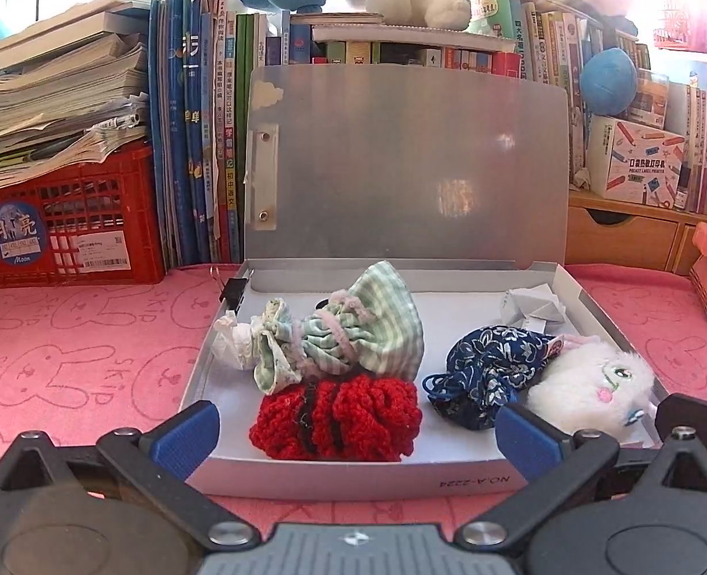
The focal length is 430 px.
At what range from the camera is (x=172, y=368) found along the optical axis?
0.291m

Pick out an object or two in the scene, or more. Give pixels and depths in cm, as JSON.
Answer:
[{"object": "red knitted pouch", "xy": [342, 419], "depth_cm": 19.9}, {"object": "open white box", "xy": [359, 476], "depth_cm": 18.6}, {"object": "green striped cloth pouch", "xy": [342, 335], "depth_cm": 22.5}, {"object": "blue floral pouch", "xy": [485, 373], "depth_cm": 24.4}, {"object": "white furry plush", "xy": [589, 384], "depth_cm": 20.9}, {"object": "red crate", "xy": [38, 226], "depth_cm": 37.6}]

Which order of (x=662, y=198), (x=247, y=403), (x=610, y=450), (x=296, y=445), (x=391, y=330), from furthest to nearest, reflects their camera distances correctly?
(x=662, y=198) → (x=247, y=403) → (x=391, y=330) → (x=296, y=445) → (x=610, y=450)

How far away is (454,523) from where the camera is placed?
0.617 ft

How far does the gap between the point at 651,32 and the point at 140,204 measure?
742 mm

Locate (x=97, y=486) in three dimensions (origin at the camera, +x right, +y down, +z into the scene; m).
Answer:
(-0.059, 0.045, 0.078)

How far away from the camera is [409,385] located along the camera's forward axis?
21.4cm

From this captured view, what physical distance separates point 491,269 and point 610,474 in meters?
0.331

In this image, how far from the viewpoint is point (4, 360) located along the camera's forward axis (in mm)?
277

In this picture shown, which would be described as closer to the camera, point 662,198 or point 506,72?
point 506,72

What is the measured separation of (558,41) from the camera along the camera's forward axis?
0.403 meters

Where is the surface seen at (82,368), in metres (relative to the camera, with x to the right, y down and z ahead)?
(-0.209, 0.060, 0.279)

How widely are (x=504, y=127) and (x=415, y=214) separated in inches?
5.01

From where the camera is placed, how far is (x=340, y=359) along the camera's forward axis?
228 millimetres

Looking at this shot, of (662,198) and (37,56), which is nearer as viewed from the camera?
(37,56)

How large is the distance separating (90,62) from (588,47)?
21.28 inches

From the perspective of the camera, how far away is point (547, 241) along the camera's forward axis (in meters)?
0.399

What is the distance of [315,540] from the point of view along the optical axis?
0.057 metres
